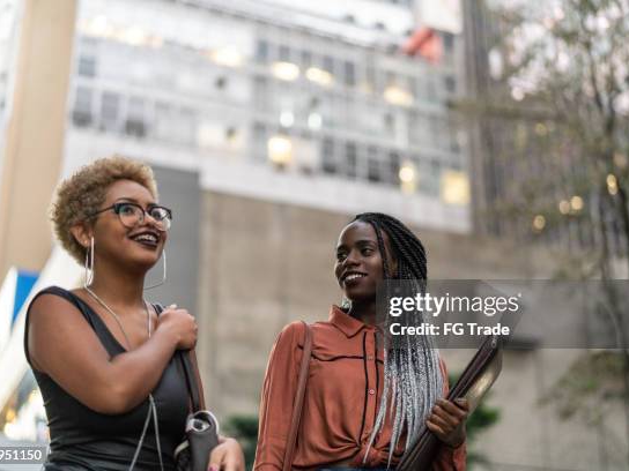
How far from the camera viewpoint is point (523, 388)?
100ft

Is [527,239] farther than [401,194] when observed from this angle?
No

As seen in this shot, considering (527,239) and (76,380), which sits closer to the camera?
(76,380)

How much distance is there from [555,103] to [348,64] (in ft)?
105

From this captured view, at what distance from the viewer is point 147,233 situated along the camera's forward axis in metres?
3.65

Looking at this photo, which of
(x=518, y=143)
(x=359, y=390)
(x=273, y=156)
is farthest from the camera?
(x=273, y=156)

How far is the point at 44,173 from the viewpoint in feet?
121

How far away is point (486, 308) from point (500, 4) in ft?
59.0

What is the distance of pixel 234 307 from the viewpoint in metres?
31.4

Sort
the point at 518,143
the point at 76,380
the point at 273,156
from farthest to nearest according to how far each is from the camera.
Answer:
1. the point at 273,156
2. the point at 518,143
3. the point at 76,380

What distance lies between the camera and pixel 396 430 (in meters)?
3.79

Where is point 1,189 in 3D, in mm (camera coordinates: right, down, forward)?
(-8951, -1307, 29074)

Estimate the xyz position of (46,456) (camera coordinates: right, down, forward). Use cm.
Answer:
(-88, 73, 334)

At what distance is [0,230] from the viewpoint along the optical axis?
30.9 metres

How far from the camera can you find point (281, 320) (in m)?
32.0

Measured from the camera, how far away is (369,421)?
382 centimetres

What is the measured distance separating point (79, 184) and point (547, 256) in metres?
33.4

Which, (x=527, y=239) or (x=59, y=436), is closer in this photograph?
(x=59, y=436)

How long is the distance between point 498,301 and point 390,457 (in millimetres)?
698

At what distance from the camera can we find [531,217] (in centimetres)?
1970

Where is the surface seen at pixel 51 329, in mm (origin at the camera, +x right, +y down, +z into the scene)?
(-852, 305, 3289)

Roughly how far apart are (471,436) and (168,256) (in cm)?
1086

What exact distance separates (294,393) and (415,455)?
57 cm
